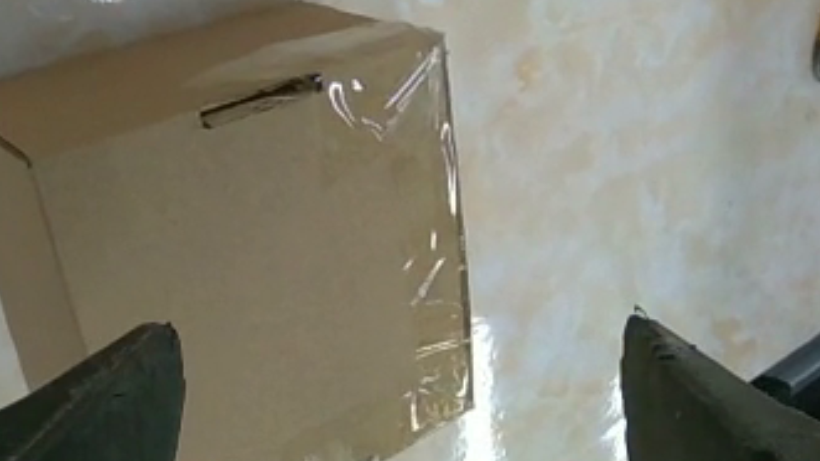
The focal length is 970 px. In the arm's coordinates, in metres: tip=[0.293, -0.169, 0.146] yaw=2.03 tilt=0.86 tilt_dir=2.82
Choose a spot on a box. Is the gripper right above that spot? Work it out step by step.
Box: at (239, 182)
Spot straight below the gripper: (186, 236)
Error right in the image ≈ 0.012 m
Error up in the image ≈ 0.009 m
Image right, in the arm's axes = (cos(yaw), sin(yaw)) = (cos(2.03), sin(2.03)) = (-0.443, 0.896)
Image up, in the arm's axes = (-sin(yaw), cos(yaw)) = (-0.896, -0.443)
Move = error right · image right + error up · image up = 0.012 · (-0.443, 0.896) + 0.009 · (-0.896, -0.443) = (-0.013, 0.007) m
Target = tip + move = (0.293, -0.169) + (-0.013, 0.007) = (0.280, -0.162) m
Length of the move = √((-0.013)² + 0.007²) = 0.015 m
Lined up (within 0.02 m)? 0.015 < 0.02, so yes
